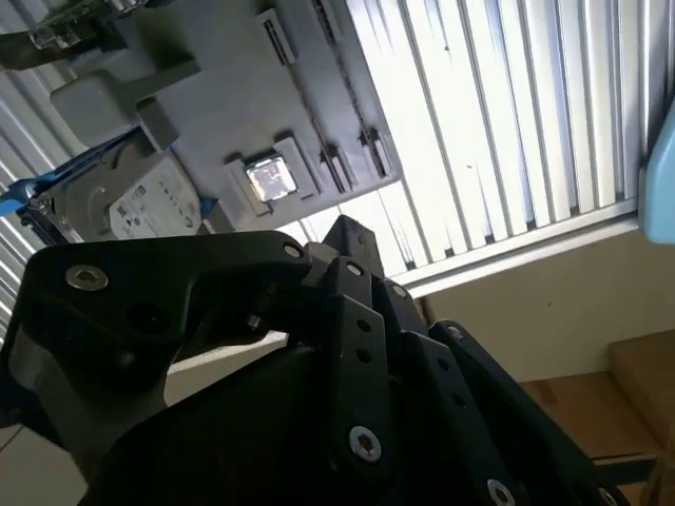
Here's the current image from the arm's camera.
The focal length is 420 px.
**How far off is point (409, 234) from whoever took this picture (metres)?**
The camera is 0.398 metres from point (409, 234).

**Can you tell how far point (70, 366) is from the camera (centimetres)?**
Looks like 6.7 centimetres.

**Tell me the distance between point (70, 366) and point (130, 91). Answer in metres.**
Around 0.188 metres.

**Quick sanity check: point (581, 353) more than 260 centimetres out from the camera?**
no

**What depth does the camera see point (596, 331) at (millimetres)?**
Looks like 1486 millimetres.

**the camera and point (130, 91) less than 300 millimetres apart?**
yes

